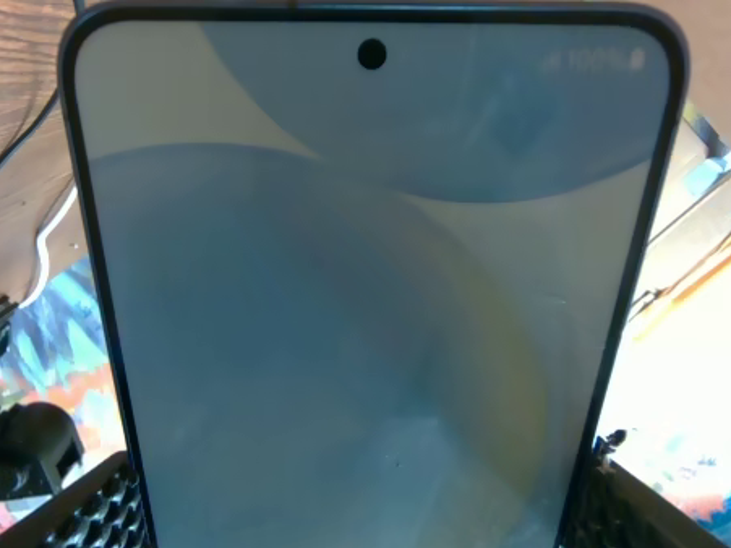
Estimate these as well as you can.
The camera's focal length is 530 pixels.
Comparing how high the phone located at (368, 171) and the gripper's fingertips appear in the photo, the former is higher.
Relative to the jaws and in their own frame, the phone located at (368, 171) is 0.5 cm to the right, 5.6 cm up and 0.2 cm back.
